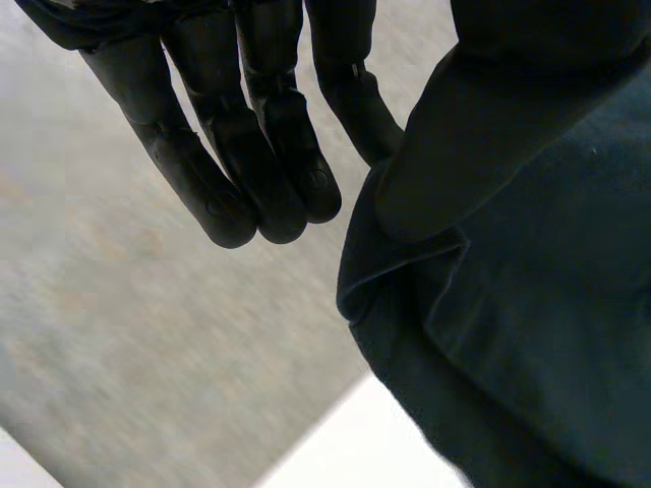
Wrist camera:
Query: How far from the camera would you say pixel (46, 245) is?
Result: 57.0 cm.
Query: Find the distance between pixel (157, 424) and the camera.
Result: 65.4 cm.
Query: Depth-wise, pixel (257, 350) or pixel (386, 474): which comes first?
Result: Pixel (386, 474).
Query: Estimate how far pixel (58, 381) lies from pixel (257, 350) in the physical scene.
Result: 30.1 cm.
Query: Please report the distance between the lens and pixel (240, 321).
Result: 67.5 cm.
